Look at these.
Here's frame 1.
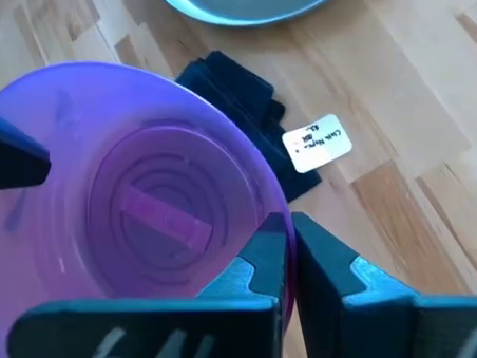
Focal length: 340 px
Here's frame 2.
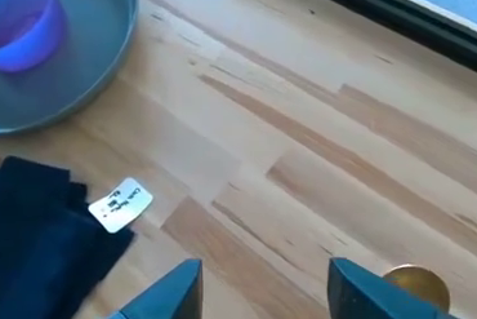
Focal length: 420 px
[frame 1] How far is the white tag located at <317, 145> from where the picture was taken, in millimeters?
283 mm.
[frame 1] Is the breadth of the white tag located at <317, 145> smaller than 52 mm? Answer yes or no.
Yes.
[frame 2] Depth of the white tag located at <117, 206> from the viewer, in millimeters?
377 mm.
